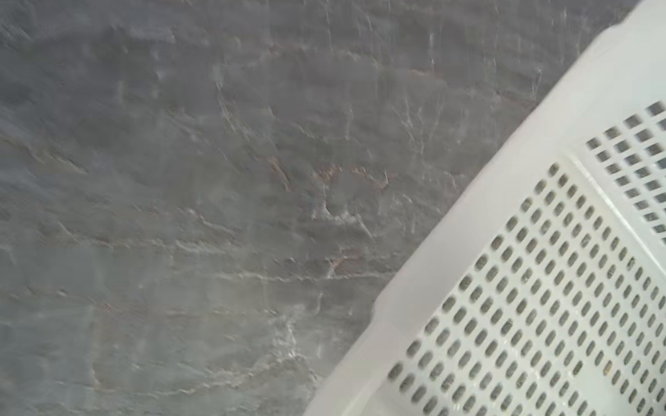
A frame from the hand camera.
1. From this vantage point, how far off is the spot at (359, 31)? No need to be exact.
243 mm
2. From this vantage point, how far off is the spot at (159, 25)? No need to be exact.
232 mm
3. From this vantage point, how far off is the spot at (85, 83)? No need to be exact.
225 mm
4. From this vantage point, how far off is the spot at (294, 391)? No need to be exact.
215 mm
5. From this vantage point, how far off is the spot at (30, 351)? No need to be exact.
208 mm
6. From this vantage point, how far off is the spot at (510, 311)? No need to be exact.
202 mm
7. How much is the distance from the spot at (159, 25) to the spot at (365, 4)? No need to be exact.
112 mm
